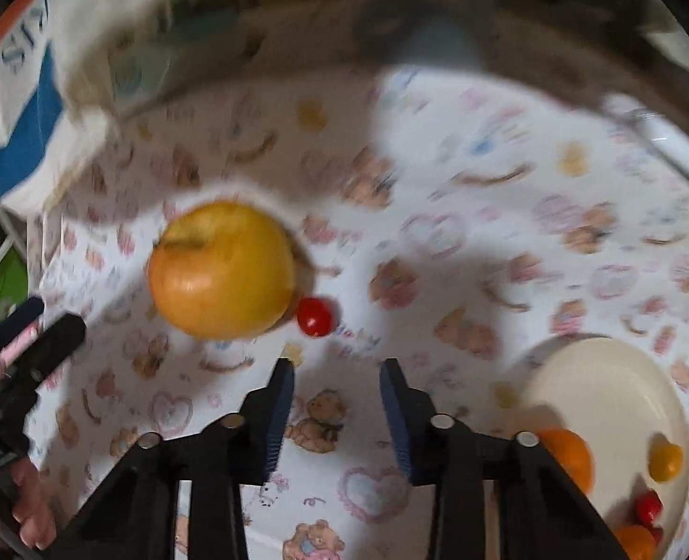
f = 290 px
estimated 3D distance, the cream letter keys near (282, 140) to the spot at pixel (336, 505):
Not found.
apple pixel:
(222, 268)
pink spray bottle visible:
No.
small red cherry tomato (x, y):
(315, 315)
